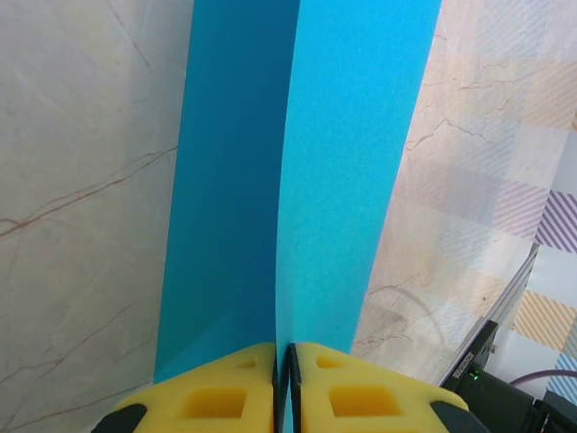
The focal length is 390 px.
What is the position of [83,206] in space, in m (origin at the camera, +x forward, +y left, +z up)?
(0.069, 0.037, 0.002)

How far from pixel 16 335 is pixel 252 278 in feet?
0.183

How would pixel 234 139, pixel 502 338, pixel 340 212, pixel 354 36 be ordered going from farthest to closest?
pixel 502 338 > pixel 340 212 > pixel 354 36 > pixel 234 139

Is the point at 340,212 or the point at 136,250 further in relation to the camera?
the point at 340,212

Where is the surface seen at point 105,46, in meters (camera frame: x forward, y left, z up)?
(0.063, 0.030, 0.028)

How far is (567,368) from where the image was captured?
0.629 meters

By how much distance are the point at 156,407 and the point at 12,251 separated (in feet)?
0.113

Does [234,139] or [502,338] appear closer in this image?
[234,139]

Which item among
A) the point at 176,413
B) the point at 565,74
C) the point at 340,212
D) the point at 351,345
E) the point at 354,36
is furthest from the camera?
the point at 565,74

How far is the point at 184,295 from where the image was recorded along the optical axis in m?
0.092

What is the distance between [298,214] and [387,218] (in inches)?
2.45

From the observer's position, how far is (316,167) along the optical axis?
0.115 metres

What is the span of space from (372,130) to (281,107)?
0.048 meters

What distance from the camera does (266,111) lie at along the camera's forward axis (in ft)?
0.302

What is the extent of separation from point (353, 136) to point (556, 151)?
43.9cm

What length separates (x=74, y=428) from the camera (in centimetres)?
8.1

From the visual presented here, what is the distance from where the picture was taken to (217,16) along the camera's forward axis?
75mm

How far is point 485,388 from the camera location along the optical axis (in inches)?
14.77

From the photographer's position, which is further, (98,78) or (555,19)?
(555,19)

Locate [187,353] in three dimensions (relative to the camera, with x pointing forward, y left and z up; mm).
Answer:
(98, 26, -35)

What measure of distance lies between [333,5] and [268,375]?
89 mm

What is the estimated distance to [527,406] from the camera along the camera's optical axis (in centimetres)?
35.3

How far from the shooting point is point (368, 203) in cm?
14.6
